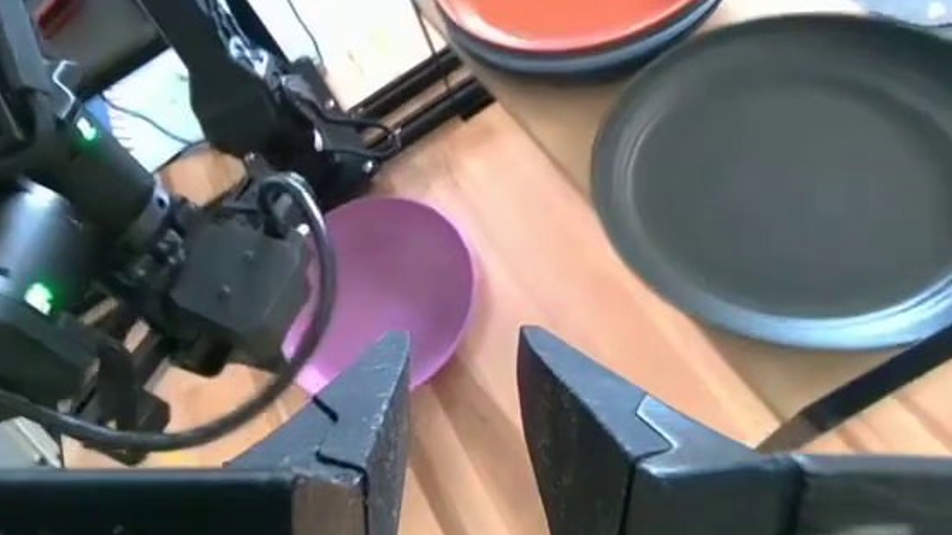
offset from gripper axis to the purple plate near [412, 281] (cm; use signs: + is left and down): 1.1, 14.7
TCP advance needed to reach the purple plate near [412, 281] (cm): 37.7
